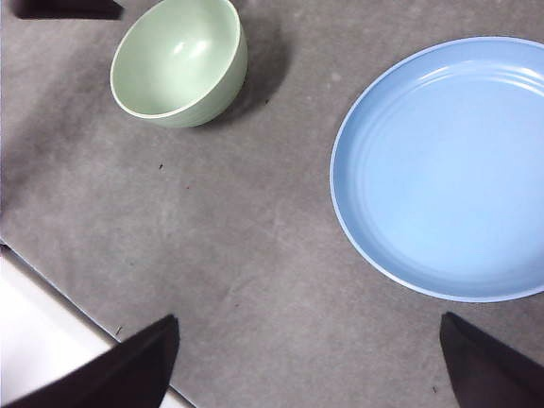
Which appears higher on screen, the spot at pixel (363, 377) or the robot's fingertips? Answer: the robot's fingertips
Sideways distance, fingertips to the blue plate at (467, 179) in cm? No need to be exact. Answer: right by 12
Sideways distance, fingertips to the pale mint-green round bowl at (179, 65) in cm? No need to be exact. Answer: left by 13
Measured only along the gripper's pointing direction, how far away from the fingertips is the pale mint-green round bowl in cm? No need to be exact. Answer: 37
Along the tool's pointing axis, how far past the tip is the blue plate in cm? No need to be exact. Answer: 20
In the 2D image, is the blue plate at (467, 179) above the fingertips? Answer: yes
